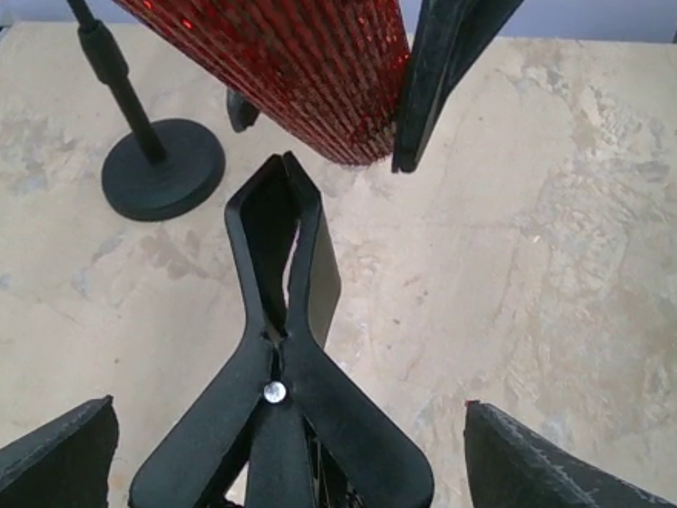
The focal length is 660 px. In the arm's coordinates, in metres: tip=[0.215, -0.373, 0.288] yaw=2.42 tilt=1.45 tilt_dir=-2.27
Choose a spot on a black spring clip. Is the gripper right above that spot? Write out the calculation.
Black spring clip: pixel (286, 399)
Going straight down, the gripper lands at: (289, 419)
Gap right in the picture ≈ 0.008 m
Gap up in the picture ≈ -0.013 m (as if seen from straight overhead; perspective puts the point's pixel above the landing spot)
Picture right, in the arm's axes = (cos(yaw), sin(yaw)) = (cos(2.42), sin(2.42)) = (-0.751, 0.661)
Picture up, in the arm's axes = (-sin(yaw), cos(yaw)) = (-0.661, -0.751)
Move = gap right × picture right + gap up × picture up = 0.008 × (-0.751, 0.661) + (-0.013) × (-0.661, -0.751) = (0.003, 0.015) m
Goal = tip + move = (0.215, -0.373) + (0.003, 0.015) = (0.218, -0.358) m
Distance to move = √(0.003² + 0.015²) = 0.015 m
Lined up (within 0.02 m)? 0.015 < 0.02, so yes
